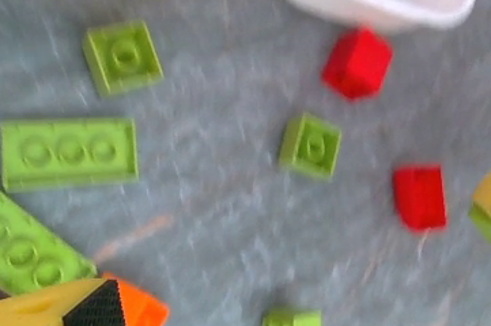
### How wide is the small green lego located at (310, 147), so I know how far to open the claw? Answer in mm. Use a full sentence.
The breadth of the small green lego located at (310, 147) is about 37 mm.

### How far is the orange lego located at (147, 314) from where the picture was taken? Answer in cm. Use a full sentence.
Relative to the camera, the orange lego located at (147, 314) sits at a depth of 27.4 cm.

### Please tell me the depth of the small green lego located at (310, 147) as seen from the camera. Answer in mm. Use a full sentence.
The small green lego located at (310, 147) sits 351 mm from the camera.

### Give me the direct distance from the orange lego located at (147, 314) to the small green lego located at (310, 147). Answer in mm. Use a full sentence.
Between the orange lego located at (147, 314) and the small green lego located at (310, 147), the distance is 140 mm.

